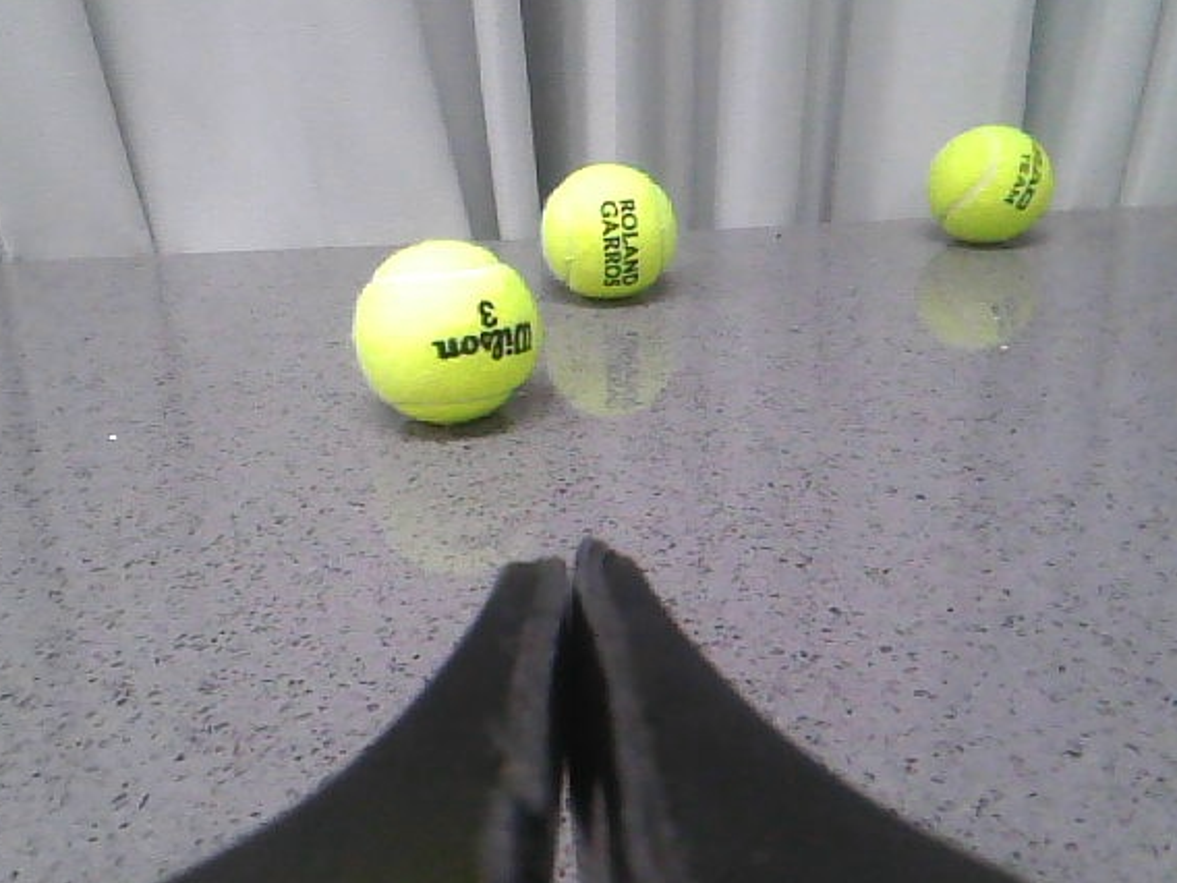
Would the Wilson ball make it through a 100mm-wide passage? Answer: yes
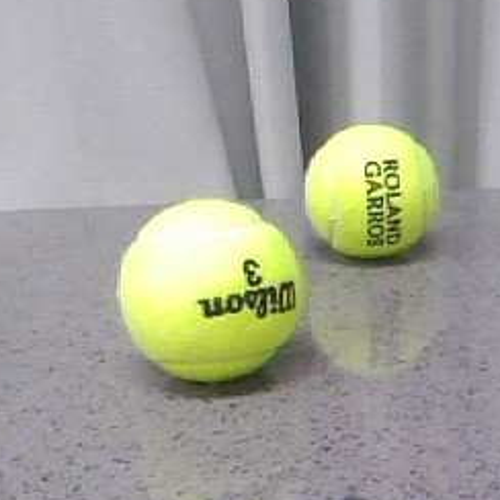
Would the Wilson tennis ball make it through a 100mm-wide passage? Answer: yes
